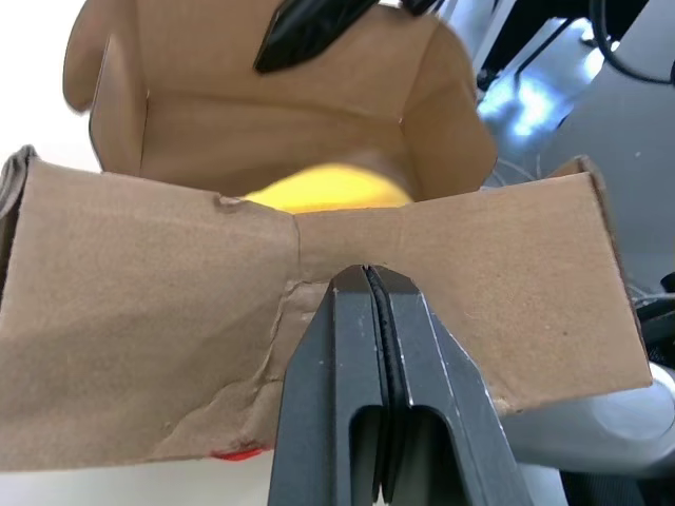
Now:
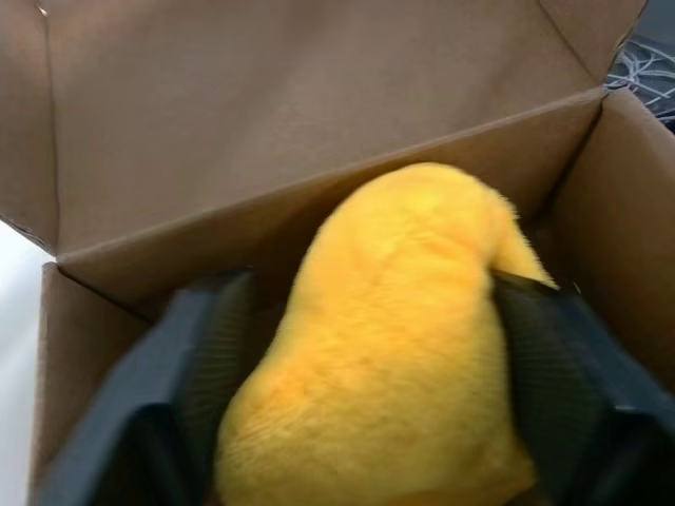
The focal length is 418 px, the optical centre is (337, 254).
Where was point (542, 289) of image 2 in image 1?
on the gripper
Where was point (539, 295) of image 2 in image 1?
on the gripper
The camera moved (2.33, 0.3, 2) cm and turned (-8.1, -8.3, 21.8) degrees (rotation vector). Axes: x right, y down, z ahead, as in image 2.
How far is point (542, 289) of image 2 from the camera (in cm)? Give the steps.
In image 1: it moves with the camera, so can't triangulate
Depth ≈ 7.5 cm
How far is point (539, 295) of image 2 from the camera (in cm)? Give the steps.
In image 1: it moves with the camera, so can't triangulate
Depth ≈ 7.3 cm
